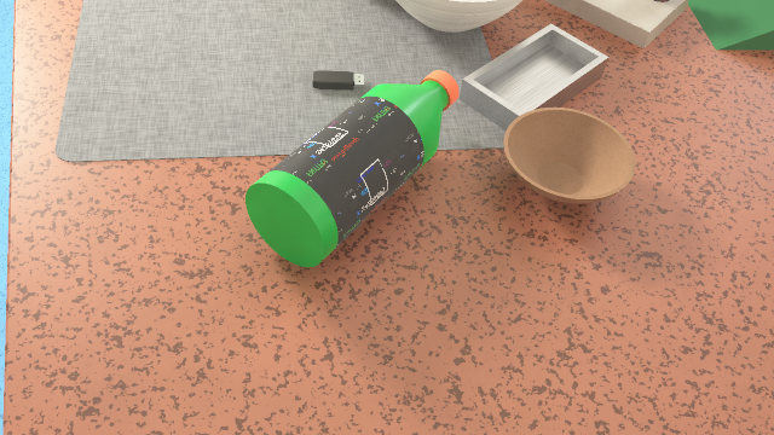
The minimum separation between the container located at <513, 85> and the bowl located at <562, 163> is 0.8 centimeters.
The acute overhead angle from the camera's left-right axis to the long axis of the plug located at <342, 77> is 3 deg.
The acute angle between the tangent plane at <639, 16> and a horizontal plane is 0 deg.
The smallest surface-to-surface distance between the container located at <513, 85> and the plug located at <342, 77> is 8.2 centimeters.
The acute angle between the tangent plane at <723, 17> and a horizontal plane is 25 deg.
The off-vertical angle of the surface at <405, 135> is 46 deg.
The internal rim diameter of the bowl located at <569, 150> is 9.5 centimeters.
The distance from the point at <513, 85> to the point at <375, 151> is 20.4 centimeters.
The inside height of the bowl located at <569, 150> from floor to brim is 3.0 centimeters.
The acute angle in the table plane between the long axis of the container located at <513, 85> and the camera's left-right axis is 45 deg.
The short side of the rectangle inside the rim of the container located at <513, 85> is 5.1 centimeters.
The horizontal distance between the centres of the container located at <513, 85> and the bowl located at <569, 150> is 11.3 centimeters.
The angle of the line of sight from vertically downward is 42 deg.
